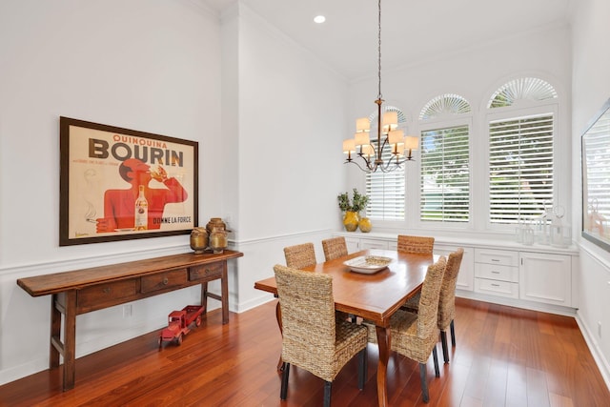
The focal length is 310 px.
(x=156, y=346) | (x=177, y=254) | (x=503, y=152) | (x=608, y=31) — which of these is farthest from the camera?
(x=503, y=152)

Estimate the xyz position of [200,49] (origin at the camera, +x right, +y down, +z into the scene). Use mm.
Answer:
(-1257, -1860, 3709)

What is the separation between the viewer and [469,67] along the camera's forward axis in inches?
185

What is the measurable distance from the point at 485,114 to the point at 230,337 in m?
4.59

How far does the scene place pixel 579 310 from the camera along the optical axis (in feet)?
11.4

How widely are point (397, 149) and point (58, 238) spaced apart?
122 inches

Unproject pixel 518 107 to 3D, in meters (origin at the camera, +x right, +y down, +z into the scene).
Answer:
(3.00, -1.35, 4.31)

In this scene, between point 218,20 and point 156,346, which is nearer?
point 156,346

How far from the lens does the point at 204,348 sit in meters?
2.89

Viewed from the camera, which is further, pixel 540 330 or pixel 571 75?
pixel 571 75

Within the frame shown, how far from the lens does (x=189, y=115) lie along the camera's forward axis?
361cm

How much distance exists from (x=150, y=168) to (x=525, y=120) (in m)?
4.88

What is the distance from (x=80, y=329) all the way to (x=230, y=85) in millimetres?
3018

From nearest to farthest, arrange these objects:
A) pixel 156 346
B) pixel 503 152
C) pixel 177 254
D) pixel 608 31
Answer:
1. pixel 608 31
2. pixel 156 346
3. pixel 177 254
4. pixel 503 152

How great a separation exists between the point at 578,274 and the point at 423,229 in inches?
78.5

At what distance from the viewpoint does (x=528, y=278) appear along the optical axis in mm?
3859

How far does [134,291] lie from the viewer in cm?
265

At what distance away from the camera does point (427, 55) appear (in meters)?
4.92

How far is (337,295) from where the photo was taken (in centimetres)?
209

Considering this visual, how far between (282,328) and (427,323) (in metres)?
0.99

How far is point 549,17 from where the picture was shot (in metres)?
3.90

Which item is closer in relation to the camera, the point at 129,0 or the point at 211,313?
the point at 129,0

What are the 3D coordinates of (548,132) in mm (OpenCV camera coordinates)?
(3269, -947, 4133)
